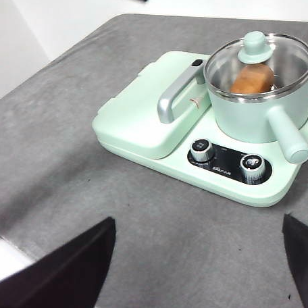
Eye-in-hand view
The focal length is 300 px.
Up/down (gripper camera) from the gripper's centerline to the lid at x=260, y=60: Up.
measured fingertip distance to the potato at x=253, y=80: 0.35 m.
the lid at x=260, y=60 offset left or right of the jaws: Right: 0.09 m.
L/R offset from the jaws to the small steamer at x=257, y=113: Right: 0.08 m.
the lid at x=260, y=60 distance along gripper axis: 0.34 m.
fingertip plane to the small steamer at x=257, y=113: 0.30 m.
